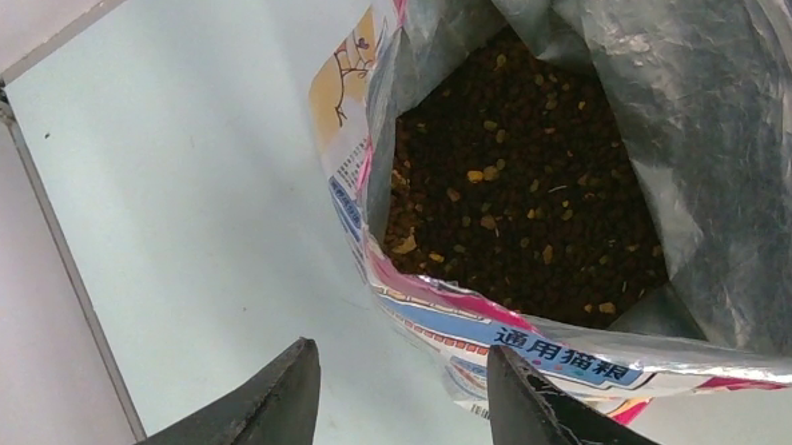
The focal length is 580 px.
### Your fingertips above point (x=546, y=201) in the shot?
No.

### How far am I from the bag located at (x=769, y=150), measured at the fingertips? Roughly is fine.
That's about 16 cm.

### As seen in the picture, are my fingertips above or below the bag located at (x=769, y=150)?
In the picture, the fingertips are below the bag located at (x=769, y=150).

